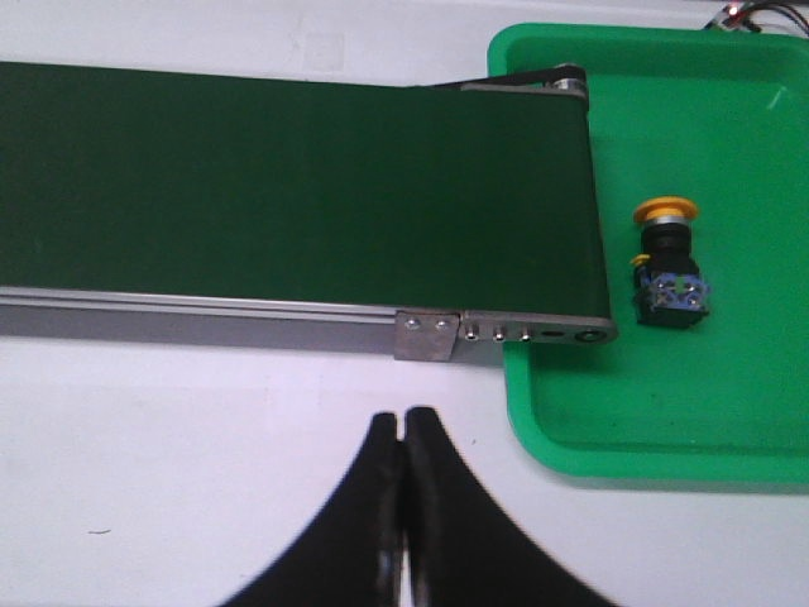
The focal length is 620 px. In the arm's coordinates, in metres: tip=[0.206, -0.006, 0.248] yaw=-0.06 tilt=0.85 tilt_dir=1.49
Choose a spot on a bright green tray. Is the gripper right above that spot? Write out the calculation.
Bright green tray: at (700, 113)
Where the gripper would land: (406, 562)
Gap right in the picture ≈ 0.222 m
Gap up in the picture ≈ 0.302 m
Picture right, in the arm's axes = (cos(yaw), sin(yaw)) = (cos(-0.06), sin(-0.06)) = (0.998, -0.060)
Picture up, in the arm's axes = (-sin(yaw), cos(yaw)) = (0.060, 0.998)
Move = gap right × picture right + gap up × picture up = 0.222 × (0.998, -0.060) + 0.302 × (0.060, 0.998) = (0.240, 0.288) m
Target = tip + move = (0.206, -0.006) + (0.240, 0.288) = (0.446, 0.282) m
Length of the move = √(0.240² + 0.288²) = 0.375 m
Lined up (within 0.02 m)? 0.375 ≥ 0.02, so no
